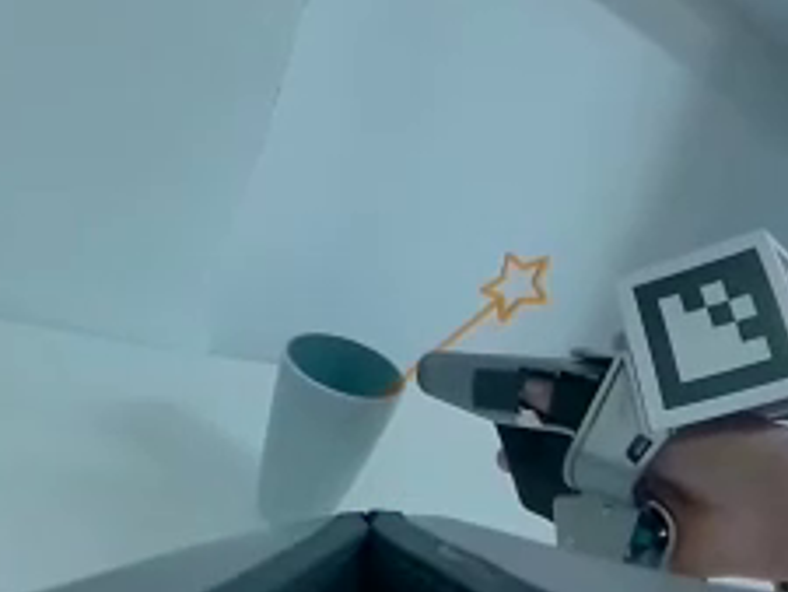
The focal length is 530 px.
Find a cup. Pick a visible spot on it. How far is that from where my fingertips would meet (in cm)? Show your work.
Where the fingertips would meet: pixel (392, 506), depth ≈ 11.0 cm
Cup: pixel (327, 429), depth ≈ 30.1 cm
Forward = object depth − fingertip depth = 30.1 − 11.0 = 19.1 cm
Right of the fingertips ≈ -2.5 cm
Down from the fingertips ≈ 4.4 cm
Straight-line distance = √(forward² + right² + down²) = √(19.1² + (-2.5)² + 4.4²) = 19.8 cm
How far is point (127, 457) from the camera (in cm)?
33.9
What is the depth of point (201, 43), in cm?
41.7
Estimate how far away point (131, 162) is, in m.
0.432
